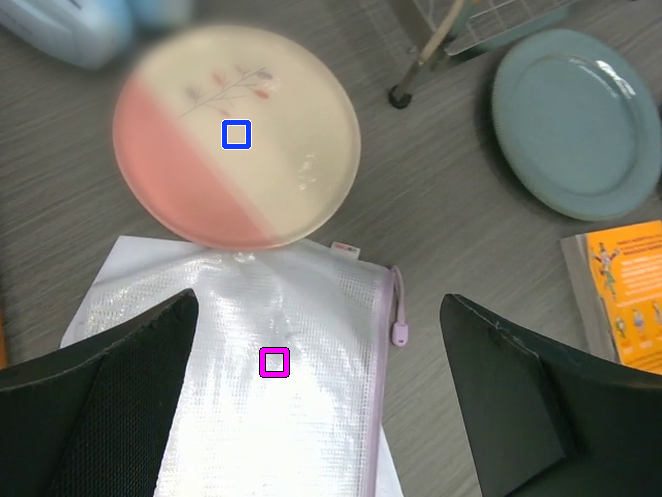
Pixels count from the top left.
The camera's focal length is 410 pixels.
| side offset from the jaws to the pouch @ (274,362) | left: 0.044 m |
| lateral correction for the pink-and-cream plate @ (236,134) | left |
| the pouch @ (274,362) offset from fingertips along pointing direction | 0.063 m |
